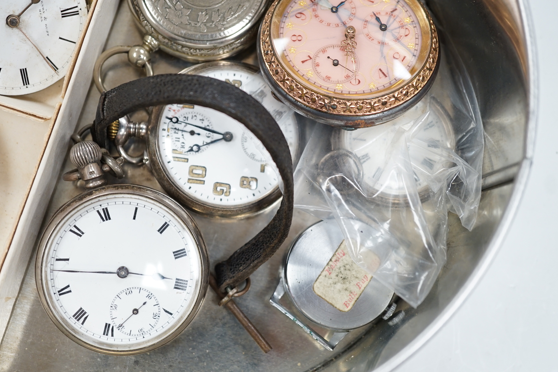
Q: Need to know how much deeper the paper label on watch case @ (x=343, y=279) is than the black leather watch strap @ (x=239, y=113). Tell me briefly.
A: Around 3.1 cm deeper.
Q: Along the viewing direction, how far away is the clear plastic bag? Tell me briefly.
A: Approximately 21.8 cm.
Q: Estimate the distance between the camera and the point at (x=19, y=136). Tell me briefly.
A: Looks like 22.9 cm.
